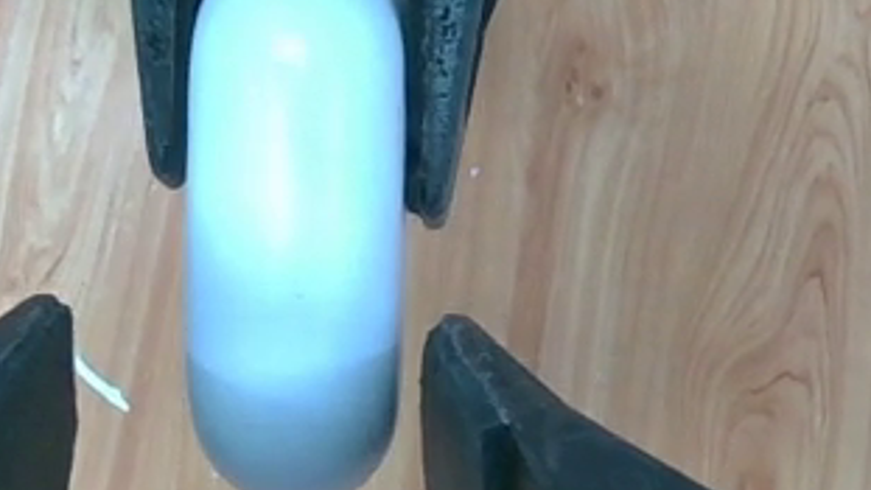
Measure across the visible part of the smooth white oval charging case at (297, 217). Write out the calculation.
True span ≈ 2.3 cm
Endpoints: (186, 217), (404, 217)
Span in the image = 404 − 186 = 218 px
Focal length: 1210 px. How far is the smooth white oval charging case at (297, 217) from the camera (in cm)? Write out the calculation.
Distance from the camera = focal length × true span ÷ span in the image = 1210 × 2.3 ÷ 218 = 12.8 cm
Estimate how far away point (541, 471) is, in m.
0.091
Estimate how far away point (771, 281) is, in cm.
46.1
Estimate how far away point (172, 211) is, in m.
0.451
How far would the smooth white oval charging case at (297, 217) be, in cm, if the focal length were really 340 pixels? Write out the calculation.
Distance from the camera = focal length × true span ÷ span in the image = 340 × 2.3 ÷ 218 = 3.6 cm
